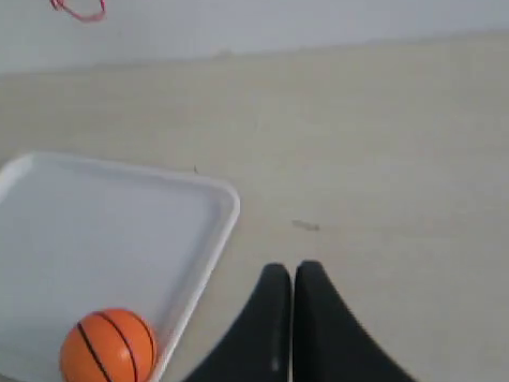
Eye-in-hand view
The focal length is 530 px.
- Would the orange ball sit on the left once the photo is rotated through 180 degrees?
[A] no
[B] yes
- [A] no
- Would a sideways shift to the camera's right take the gripper toward or away from the orange ball?
[A] away from
[B] toward
- [A] away from
